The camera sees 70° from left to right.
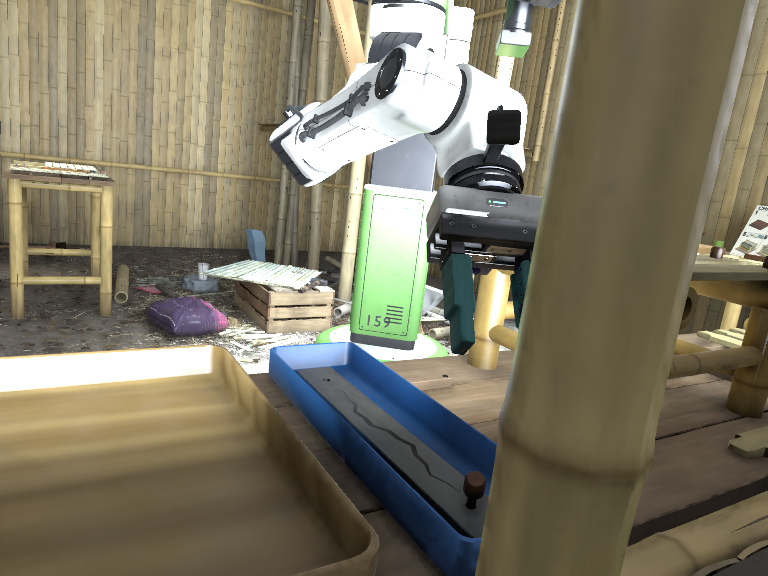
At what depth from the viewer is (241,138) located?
541.1 centimetres

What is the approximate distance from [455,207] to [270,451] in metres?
0.248

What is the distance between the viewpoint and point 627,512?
0.551ft

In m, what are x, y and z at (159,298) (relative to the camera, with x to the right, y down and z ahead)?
(-1.440, 0.067, 3.545)

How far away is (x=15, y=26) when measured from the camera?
14.206 ft

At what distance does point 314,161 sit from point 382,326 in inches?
35.38

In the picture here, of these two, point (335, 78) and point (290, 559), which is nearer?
point (290, 559)

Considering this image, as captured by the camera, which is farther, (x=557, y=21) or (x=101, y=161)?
(x=101, y=161)

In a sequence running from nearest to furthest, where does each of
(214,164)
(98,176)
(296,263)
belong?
(98,176)
(296,263)
(214,164)

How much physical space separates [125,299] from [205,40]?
9.383 ft

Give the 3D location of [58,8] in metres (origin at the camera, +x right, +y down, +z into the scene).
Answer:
(-2.616, -2.246, 4.440)

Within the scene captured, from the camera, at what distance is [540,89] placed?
428.3 centimetres

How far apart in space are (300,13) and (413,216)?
349.1 centimetres

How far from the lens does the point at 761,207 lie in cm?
283.2

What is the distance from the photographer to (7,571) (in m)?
0.301

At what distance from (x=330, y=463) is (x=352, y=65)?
135.3cm

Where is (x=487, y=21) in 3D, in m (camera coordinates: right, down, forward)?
(0.898, -2.312, 4.795)

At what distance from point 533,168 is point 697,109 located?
4.445 m

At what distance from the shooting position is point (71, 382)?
520mm

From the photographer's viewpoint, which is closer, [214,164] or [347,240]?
[347,240]

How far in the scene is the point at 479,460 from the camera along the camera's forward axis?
0.465m

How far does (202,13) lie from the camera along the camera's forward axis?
195.79 inches

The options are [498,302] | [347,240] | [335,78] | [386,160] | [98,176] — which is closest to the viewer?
[498,302]
